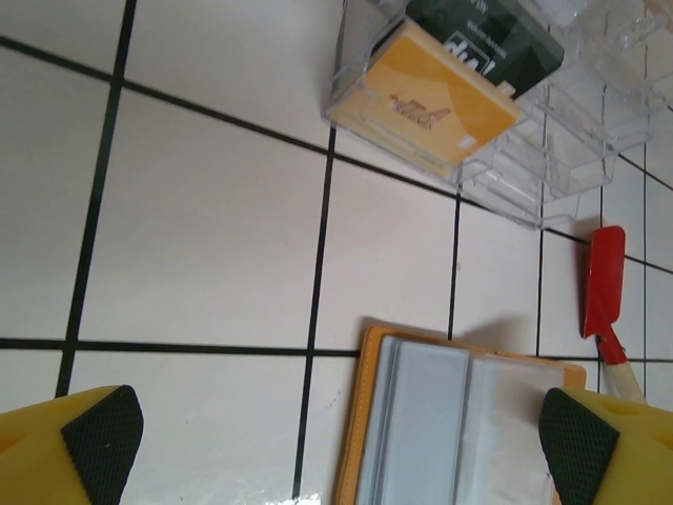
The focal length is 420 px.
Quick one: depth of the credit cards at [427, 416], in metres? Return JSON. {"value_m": 0.225}
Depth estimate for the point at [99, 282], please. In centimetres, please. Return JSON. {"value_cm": 15.2}
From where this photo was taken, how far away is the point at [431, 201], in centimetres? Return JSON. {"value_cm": 25.3}
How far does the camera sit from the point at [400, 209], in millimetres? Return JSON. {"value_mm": 238}
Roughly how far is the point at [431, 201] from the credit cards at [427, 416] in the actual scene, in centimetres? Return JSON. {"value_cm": 12.4}
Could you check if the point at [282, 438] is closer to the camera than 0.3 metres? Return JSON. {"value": true}
